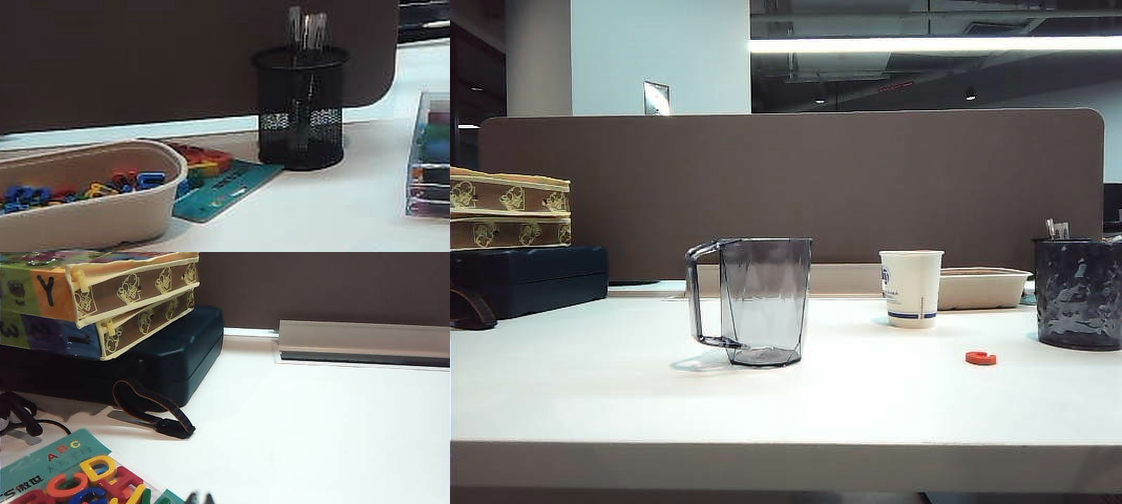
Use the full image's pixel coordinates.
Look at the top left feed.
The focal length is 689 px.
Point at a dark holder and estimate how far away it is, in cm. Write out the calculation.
Location: (301, 111)
Opposite edges: (300, 52), (300, 169)
Apparent size = 169 - 52 = 117 px
Physical size ~ 10.9 cm
Depth = focal length * physical size / apparent size = 689 * 10.9 / 117 = 64.2 cm
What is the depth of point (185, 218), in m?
0.56
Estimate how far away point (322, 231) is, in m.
0.53
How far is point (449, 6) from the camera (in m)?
1.26
